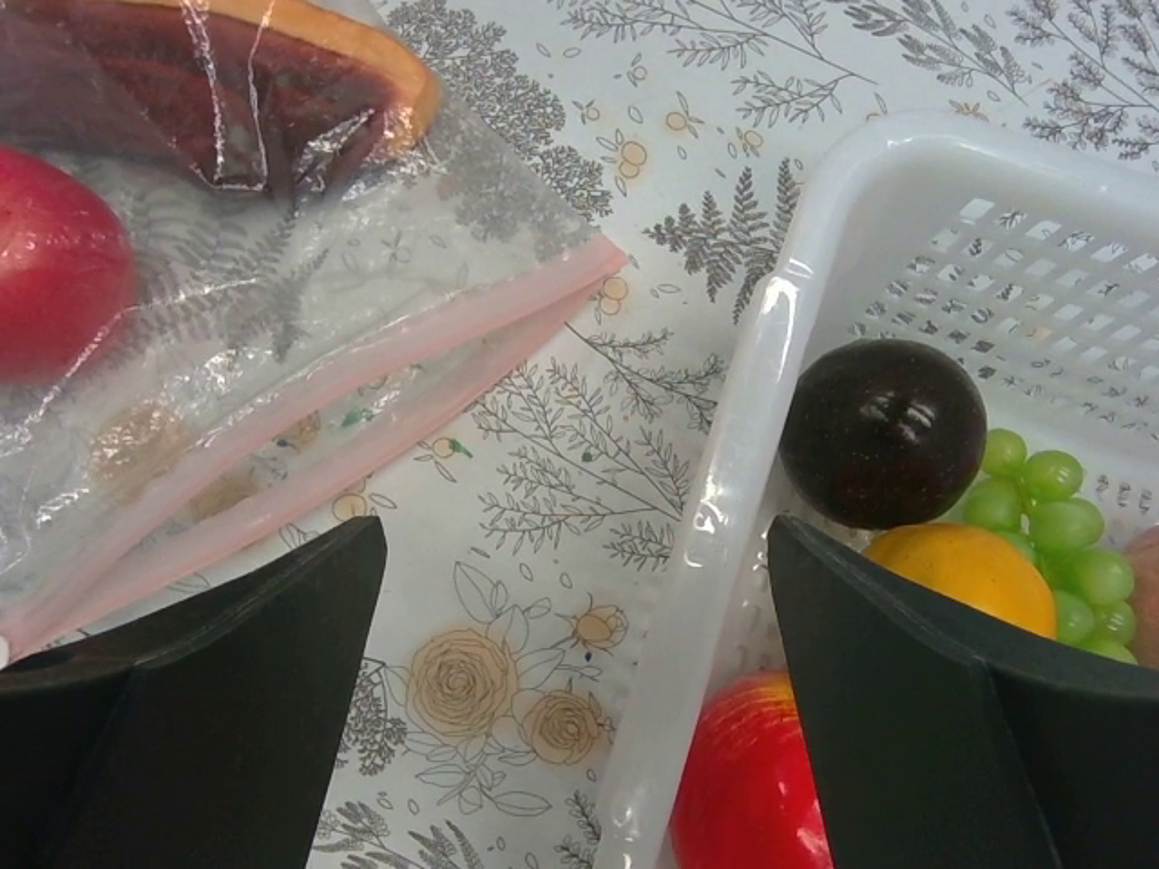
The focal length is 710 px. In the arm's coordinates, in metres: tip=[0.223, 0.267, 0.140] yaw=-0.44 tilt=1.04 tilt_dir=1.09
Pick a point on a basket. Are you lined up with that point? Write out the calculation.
Basket: at (991, 245)
Going straight down, the gripper lands at: (559, 547)
Gap right in the picture ≈ 0.126 m
Gap up in the picture ≈ 0.087 m
Picture right, in the arm's axes = (cos(yaw), sin(yaw)) = (cos(-0.44), sin(-0.44)) = (0.905, -0.426)
Picture up, in the arm's axes = (-sin(yaw), cos(yaw)) = (0.426, 0.905)
Move = gap right × picture right + gap up × picture up = 0.126 × (0.905, -0.426) + 0.087 × (0.426, 0.905) = (0.151, 0.025) m
Target = tip + move = (0.223, 0.267) + (0.151, 0.025) = (0.374, 0.292) m
Distance to move = √(0.151² + 0.025²) = 0.153 m
Lined up (within 0.02 m)? 0.153 ≥ 0.02, so no
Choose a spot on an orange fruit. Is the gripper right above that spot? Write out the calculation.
Orange fruit: at (964, 562)
Going straight down, the gripper lands at: (559, 547)
Gap right in the picture ≈ 0.119 m
Gap up in the picture ≈ -0.006 m
Picture right, in the arm's axes = (cos(yaw), sin(yaw)) = (cos(-0.44), sin(-0.44)) = (0.905, -0.426)
Picture up, in the arm's axes = (-sin(yaw), cos(yaw)) = (0.426, 0.905)
Move = gap right × picture right + gap up × picture up = 0.119 × (0.905, -0.426) + (-0.006) × (0.426, 0.905) = (0.105, -0.056) m
Target = tip + move = (0.223, 0.267) + (0.105, -0.056) = (0.328, 0.211) m
Distance to move = √(0.105² + (-0.056)²) = 0.119 m
Lined up (within 0.02 m)? 0.119 ≥ 0.02, so no
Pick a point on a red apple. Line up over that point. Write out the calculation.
Red apple: at (66, 254)
Going straight down, the gripper lands at: (559, 547)
Gap right in the picture ≈ -0.158 m
Gap up in the picture ≈ 0.091 m
Picture right, in the arm's axes = (cos(yaw), sin(yaw)) = (cos(-0.44), sin(-0.44)) = (0.905, -0.426)
Picture up, in the arm's axes = (-sin(yaw), cos(yaw)) = (0.426, 0.905)
Move = gap right × picture right + gap up × picture up = -0.158 × (0.905, -0.426) + 0.091 × (0.426, 0.905) = (-0.104, 0.150) m
Target = tip + move = (0.223, 0.267) + (-0.104, 0.150) = (0.119, 0.417) m
Distance to move = √((-0.104)² + 0.150²) = 0.183 m
Lined up already (within 0.02 m)? 0.183 ≥ 0.02, so no
